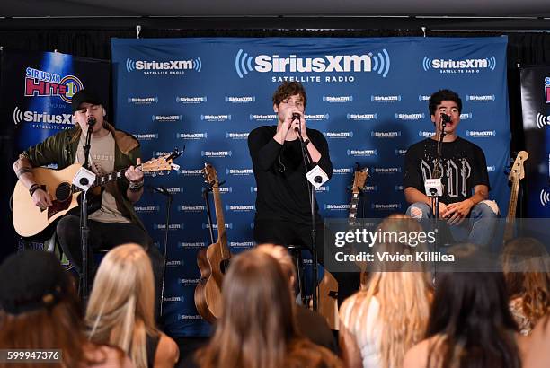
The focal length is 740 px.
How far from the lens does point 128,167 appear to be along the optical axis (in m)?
5.23

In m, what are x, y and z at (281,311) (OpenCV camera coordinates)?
(0.02, 0.38, 2.21)

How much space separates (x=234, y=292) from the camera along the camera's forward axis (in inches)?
86.6

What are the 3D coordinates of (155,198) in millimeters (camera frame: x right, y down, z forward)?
(-1044, 129, 6410)

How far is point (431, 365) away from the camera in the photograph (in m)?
2.35

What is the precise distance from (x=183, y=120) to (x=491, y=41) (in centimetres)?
280

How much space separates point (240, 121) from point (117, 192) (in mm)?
1571

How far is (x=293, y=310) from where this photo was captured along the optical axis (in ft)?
7.50

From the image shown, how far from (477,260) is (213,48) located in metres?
4.23

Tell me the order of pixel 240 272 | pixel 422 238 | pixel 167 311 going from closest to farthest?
pixel 240 272 → pixel 422 238 → pixel 167 311

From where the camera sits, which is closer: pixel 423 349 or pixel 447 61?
pixel 423 349

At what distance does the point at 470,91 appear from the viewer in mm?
6523

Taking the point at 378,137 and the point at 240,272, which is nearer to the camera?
the point at 240,272

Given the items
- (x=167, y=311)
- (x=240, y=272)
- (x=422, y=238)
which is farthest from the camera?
(x=167, y=311)

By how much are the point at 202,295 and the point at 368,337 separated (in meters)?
2.53

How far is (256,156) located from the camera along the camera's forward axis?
5.25m

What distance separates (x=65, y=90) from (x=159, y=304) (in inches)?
79.1

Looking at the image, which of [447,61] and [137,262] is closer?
[137,262]

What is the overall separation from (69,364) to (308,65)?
4.66 metres

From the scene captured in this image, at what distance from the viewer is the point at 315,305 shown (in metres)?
4.71

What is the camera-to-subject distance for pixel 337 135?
256 inches

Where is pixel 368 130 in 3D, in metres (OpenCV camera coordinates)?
(0.82, -0.47, 6.50)

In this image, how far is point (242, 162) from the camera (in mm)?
6445
